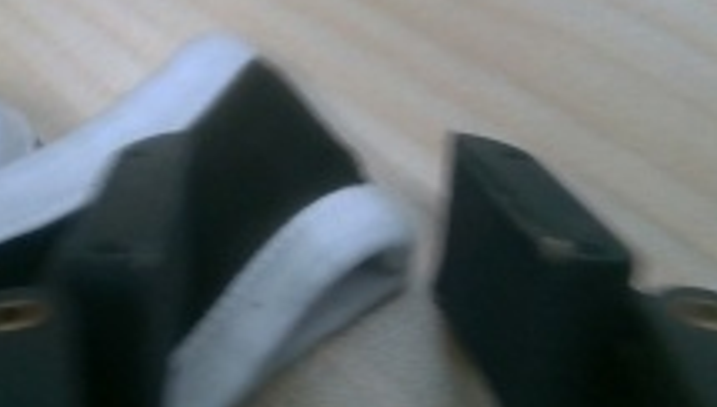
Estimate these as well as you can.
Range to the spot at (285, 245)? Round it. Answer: 4 inches
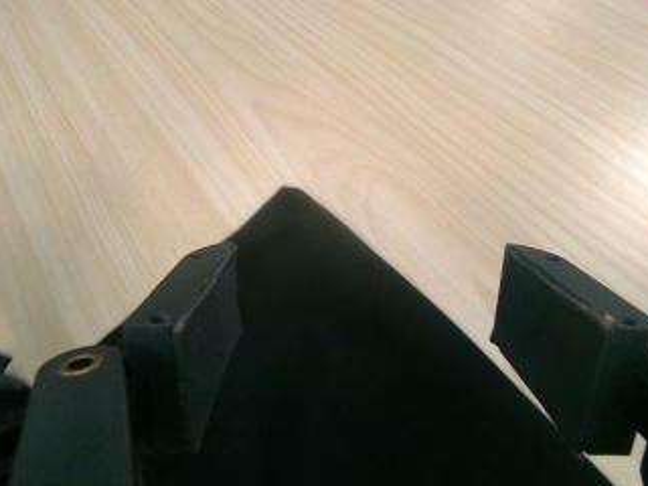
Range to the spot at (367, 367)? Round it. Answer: 7 inches
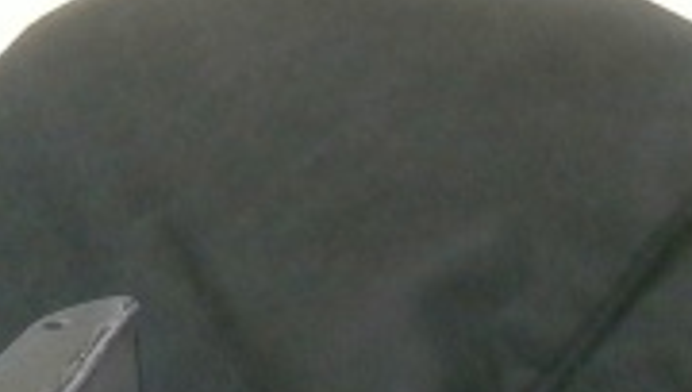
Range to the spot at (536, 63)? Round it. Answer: 7 inches
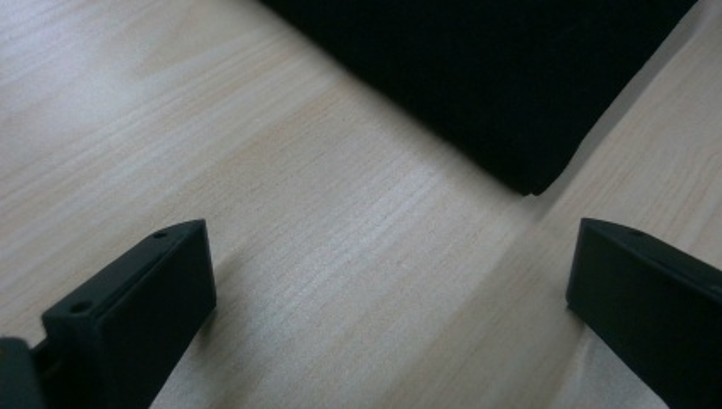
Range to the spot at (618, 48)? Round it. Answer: 6 inches
